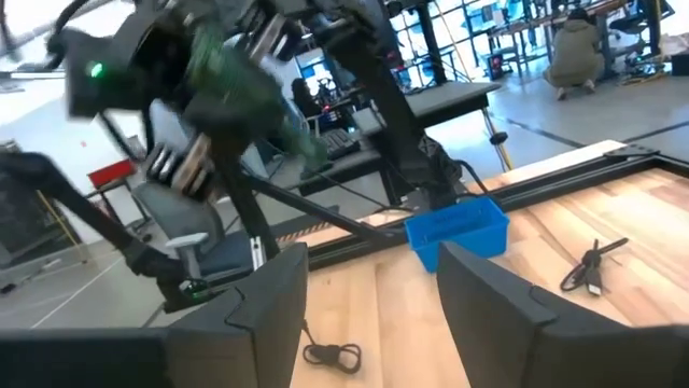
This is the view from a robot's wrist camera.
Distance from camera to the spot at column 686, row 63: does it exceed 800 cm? Nope.
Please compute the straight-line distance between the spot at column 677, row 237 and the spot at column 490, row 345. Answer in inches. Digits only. 21.5
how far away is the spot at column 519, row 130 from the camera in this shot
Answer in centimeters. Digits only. 368.1
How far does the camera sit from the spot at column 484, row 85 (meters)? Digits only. 1.142
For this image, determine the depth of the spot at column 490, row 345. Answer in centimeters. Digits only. 7.6
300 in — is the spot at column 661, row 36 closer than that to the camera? Yep.
